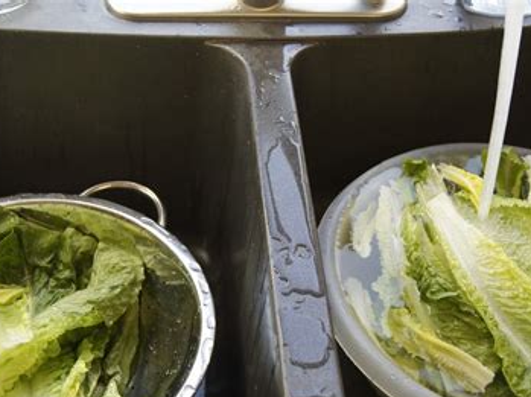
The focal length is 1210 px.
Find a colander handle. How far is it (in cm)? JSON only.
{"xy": [136, 189], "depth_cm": 114.9}
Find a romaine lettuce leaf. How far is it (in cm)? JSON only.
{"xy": [508, 309], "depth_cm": 98.1}
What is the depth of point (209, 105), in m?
1.217
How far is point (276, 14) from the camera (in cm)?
121.1
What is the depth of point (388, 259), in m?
1.076
